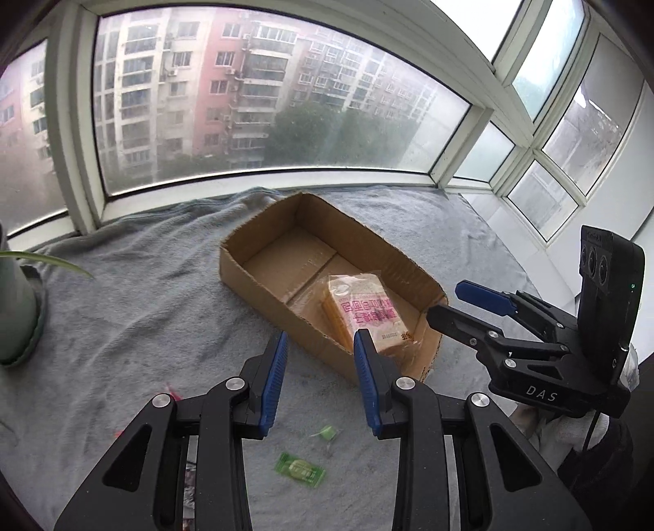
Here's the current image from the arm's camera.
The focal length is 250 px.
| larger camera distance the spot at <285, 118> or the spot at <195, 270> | spot at <285, 118> |
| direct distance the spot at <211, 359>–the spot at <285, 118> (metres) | 0.37 |
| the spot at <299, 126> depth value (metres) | 0.38 |
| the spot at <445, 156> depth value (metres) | 0.64 |
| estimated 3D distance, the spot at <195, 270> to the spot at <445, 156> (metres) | 0.73 |
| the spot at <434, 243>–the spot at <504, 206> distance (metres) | 0.89 |
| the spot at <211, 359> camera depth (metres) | 0.23 |
